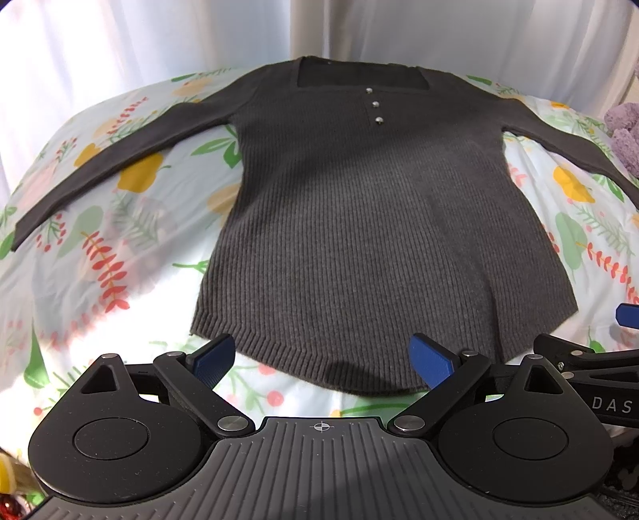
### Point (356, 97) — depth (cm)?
I'd say 39.1 centimeters.

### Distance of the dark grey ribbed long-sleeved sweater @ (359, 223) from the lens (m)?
Somewhere near 0.270 meters.

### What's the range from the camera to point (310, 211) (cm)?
Point (310, 211) sits about 27.9 centimeters away.

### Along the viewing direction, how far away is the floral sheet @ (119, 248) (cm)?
About 27.0 centimeters from the camera.

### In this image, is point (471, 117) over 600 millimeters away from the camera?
no

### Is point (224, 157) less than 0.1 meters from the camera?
no

